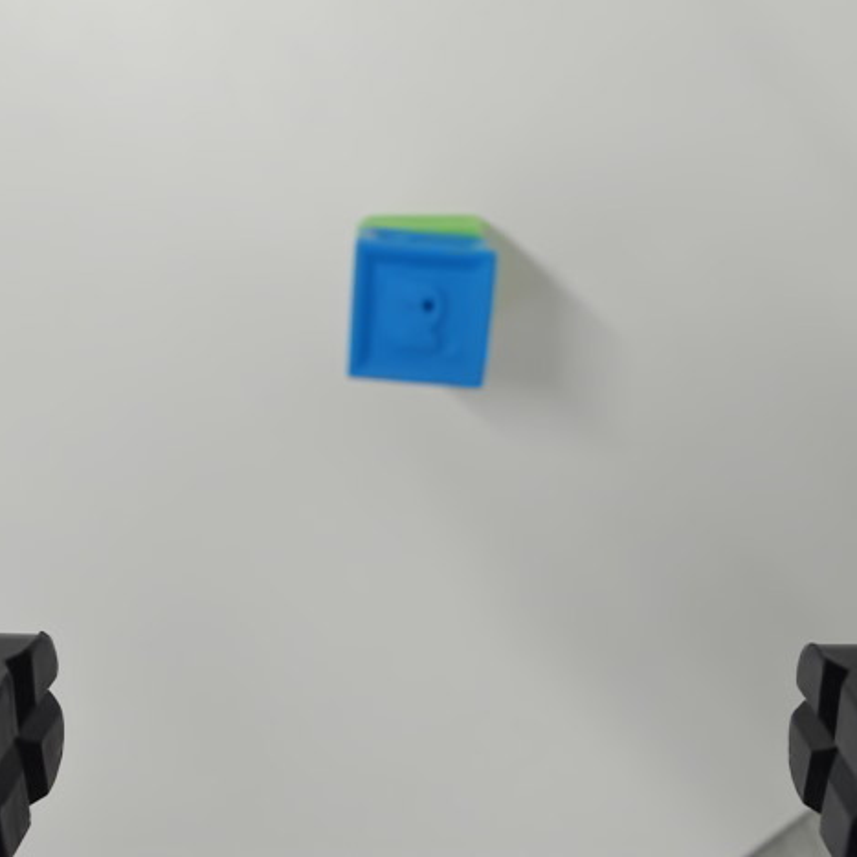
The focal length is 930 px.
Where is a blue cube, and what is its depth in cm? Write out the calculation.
Position in the image: (424, 283)
Edges: (354, 294), (490, 306)
Size in the image = sqrt((490 - 354)^2 + (306 - 294)^2) = 137 px
Physical size ≈ 5.2 cm
Distance from the camera = focal length * physical size / size in the image = 930 * 5.2 / 137 = 35.3 cm
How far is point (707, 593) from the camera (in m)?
0.50
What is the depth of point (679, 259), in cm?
45.1
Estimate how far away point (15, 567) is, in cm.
48.9
